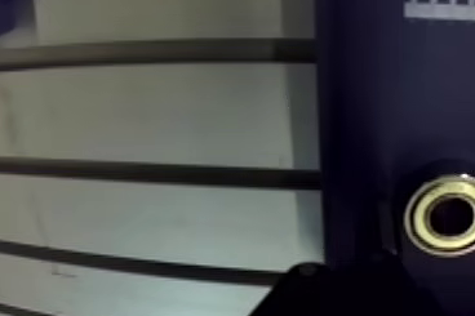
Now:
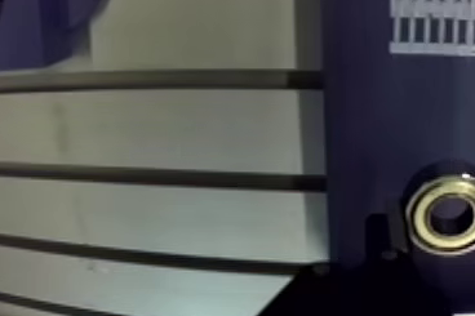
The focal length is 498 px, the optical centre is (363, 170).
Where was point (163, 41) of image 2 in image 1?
[118, 7]
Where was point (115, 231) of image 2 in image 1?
[78, 233]
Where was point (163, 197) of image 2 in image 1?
[128, 195]
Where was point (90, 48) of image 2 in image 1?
[35, 18]
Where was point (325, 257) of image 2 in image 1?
[319, 261]
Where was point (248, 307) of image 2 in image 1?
out of view
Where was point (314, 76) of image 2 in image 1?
[306, 47]
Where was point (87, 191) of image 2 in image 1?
[43, 188]
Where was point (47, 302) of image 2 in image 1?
[14, 306]
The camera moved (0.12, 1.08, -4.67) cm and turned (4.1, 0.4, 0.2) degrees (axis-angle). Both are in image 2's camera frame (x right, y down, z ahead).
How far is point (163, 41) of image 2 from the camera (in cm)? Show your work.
In image 1: (118, 7)
Lens distortion: too large to triangulate
Depth ≈ 20.5 cm
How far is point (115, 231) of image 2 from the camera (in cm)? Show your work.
In image 1: (78, 233)
Lens distortion: too large to triangulate
Depth ≈ 24.7 cm
